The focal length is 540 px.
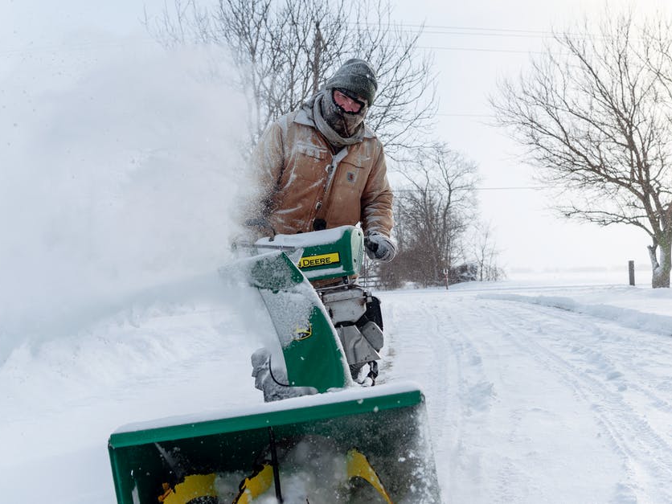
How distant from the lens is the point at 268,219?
9.86ft

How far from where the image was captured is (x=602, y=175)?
18071 mm

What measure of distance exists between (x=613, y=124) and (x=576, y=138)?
49.1 inches

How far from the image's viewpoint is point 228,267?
2.25 m

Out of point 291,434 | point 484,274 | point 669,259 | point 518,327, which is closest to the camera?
point 291,434

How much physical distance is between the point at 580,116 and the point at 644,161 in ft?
8.53

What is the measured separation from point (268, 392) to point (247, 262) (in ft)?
1.80

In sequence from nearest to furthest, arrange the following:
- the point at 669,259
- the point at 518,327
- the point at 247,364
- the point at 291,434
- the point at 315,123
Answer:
the point at 291,434 < the point at 315,123 < the point at 247,364 < the point at 518,327 < the point at 669,259

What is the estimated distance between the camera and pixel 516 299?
16934mm

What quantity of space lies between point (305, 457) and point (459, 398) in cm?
247

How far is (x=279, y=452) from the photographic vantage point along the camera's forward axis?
1.78 metres

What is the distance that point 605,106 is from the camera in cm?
1764

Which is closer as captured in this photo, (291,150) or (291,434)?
(291,434)

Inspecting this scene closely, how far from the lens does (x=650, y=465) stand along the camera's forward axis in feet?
7.97

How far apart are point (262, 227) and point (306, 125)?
659 millimetres

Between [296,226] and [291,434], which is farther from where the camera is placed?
[296,226]

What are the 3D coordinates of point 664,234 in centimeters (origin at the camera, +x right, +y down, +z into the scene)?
(1148, -62, 1789)

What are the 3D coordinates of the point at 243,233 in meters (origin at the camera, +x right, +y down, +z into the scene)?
(-0.47, -0.09, 2.78)

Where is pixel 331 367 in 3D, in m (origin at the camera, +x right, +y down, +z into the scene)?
(-0.02, 0.44, 2.04)

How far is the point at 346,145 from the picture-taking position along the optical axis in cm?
304

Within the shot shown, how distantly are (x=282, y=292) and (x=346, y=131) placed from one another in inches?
49.3

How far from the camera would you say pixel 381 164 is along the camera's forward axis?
330 centimetres

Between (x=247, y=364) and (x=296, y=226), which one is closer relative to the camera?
(x=296, y=226)
